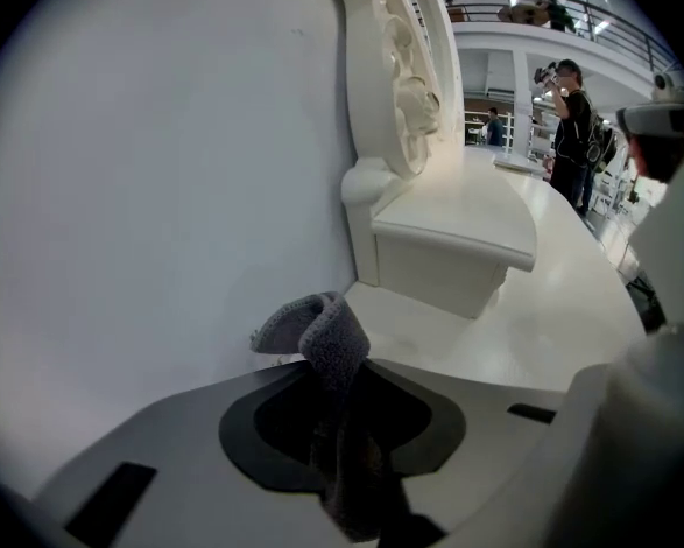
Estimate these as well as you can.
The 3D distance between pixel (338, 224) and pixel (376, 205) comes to 0.042 meters.
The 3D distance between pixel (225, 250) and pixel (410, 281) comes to 0.169 meters.
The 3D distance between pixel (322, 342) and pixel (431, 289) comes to 0.134 meters.
